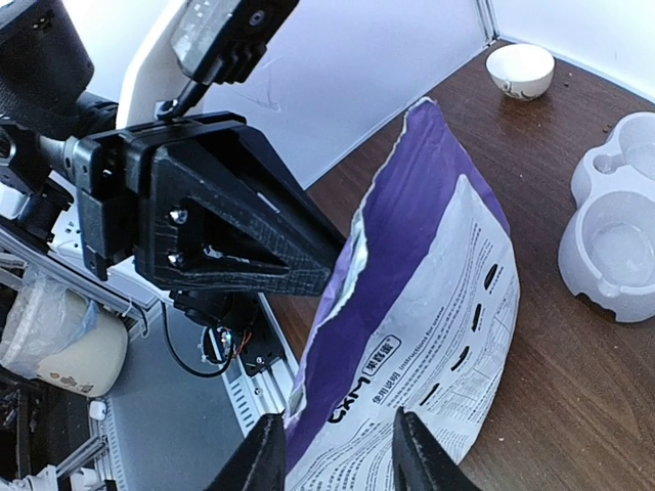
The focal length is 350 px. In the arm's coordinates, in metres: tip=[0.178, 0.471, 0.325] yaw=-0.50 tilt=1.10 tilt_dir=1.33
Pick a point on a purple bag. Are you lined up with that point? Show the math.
Purple bag: pixel (412, 331)
Where the gripper would land if it went straight down: (465, 442)
Error right in the image ≈ 0.010 m (measured in the arm's xy plane; from this camera angle, the point appears left of the landing spot)
Error up in the image ≈ 0.051 m
Image right, in the arm's axes = (cos(yaw), sin(yaw)) = (cos(-0.50), sin(-0.50)) = (0.878, -0.479)
Image up, in the arm's axes = (-sin(yaw), cos(yaw)) = (0.479, 0.878)
Move = error right × image right + error up × image up = 0.010 × (0.878, -0.479) + 0.051 × (0.479, 0.878) = (0.033, 0.040) m
Goal = tip + move = (0.178, 0.471) + (0.033, 0.040) = (0.211, 0.511) m
Length of the move = √(0.033² + 0.040²) = 0.052 m
Lined up (within 0.02 m)? 0.052 ≥ 0.02, so no
